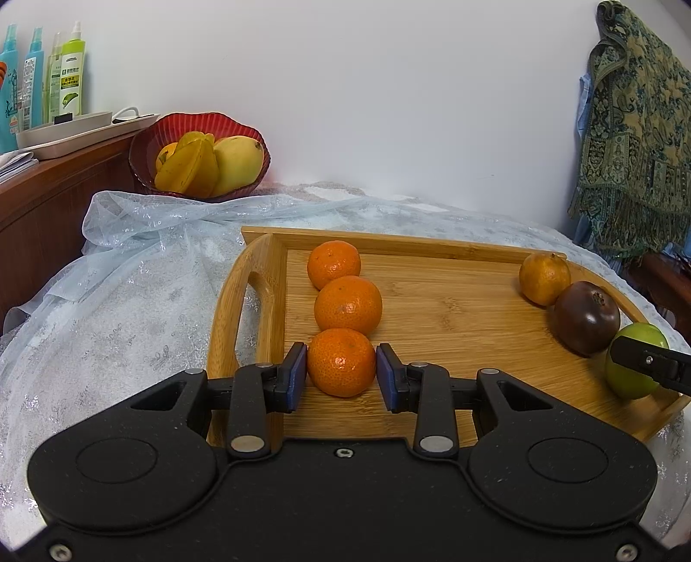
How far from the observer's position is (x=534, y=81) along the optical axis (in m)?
0.516

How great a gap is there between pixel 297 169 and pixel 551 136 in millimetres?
578

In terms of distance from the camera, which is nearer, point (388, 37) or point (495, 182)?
point (388, 37)

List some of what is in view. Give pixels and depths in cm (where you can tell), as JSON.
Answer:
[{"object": "wooden tray", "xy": [453, 298], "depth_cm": 25.8}, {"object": "red bowl", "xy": [200, 125]}]

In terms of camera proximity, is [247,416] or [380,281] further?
[380,281]

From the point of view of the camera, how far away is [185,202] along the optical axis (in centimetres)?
32.1

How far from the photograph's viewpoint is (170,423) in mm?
61

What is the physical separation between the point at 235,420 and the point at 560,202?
0.855m

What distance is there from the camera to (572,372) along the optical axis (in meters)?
0.192

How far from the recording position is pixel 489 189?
645 millimetres

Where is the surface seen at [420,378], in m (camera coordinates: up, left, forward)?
(-0.036, -0.026, 0.103)

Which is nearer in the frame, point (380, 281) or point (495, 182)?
point (380, 281)

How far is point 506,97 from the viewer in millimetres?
539

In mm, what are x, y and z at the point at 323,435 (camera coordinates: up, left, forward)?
(-79, 10, 143)

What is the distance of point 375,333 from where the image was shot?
0.695ft

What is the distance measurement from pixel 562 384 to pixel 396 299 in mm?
146

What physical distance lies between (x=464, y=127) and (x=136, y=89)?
0.667 metres

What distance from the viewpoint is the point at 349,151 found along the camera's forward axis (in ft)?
1.928
